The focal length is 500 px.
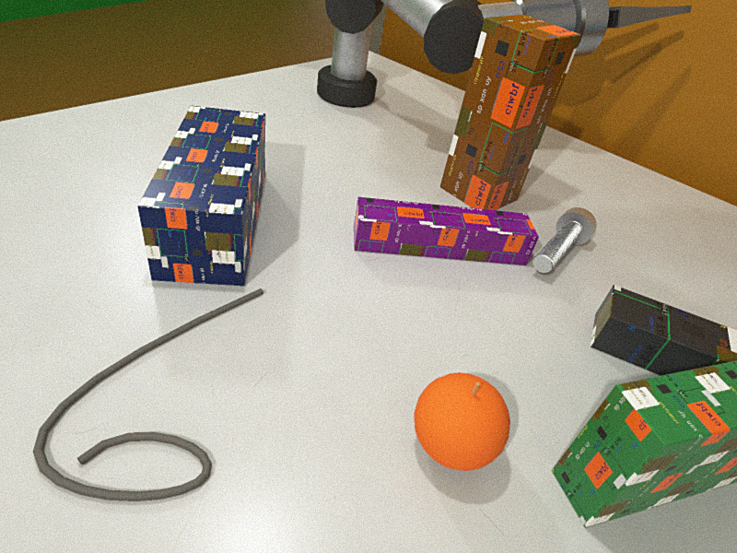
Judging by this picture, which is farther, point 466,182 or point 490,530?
point 466,182

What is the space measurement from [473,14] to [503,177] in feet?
0.57

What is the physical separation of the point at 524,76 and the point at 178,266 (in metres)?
0.36

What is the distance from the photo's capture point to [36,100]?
221.5cm

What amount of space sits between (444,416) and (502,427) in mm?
36

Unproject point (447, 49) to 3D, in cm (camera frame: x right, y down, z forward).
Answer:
(8.8, -25.3, 55.3)

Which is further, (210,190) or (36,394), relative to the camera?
(210,190)

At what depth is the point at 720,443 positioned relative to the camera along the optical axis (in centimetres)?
26.8

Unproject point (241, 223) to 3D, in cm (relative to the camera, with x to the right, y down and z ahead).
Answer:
(-9.7, -4.1, 38.0)

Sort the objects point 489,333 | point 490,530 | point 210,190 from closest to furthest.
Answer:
point 490,530 → point 210,190 → point 489,333

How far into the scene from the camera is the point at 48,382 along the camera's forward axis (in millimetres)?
328

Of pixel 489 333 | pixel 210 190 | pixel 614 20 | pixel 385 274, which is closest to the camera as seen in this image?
pixel 210 190

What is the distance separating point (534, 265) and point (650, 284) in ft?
0.43

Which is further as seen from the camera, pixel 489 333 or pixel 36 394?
pixel 489 333

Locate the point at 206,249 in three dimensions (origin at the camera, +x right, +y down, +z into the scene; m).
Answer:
(-0.128, -0.022, 0.394)

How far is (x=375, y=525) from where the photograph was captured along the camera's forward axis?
11.30 inches

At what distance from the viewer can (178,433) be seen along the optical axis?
12.32 inches

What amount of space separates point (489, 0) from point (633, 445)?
794mm

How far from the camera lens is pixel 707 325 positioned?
0.41 m

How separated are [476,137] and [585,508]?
1.222ft

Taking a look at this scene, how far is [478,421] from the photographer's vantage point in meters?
0.29

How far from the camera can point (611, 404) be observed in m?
0.27

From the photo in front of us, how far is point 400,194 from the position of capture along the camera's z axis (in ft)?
1.88
